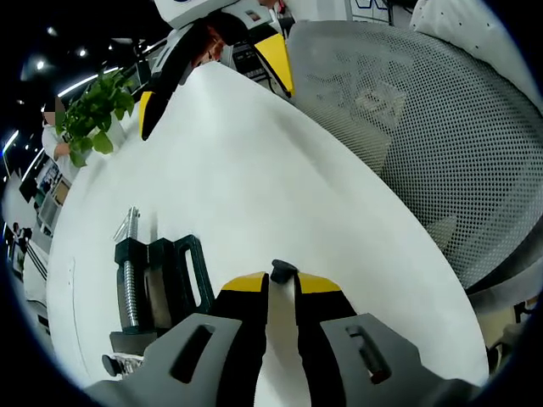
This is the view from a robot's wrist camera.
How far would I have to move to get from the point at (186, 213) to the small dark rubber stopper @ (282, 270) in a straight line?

0.127 meters

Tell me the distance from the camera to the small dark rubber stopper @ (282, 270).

0.118 meters

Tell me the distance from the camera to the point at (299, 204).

0.161 meters

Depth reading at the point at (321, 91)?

0.230 meters

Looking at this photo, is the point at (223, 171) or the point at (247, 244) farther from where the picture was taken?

the point at (223, 171)

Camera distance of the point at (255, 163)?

0.206 meters

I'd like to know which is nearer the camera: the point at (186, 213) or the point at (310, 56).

the point at (186, 213)

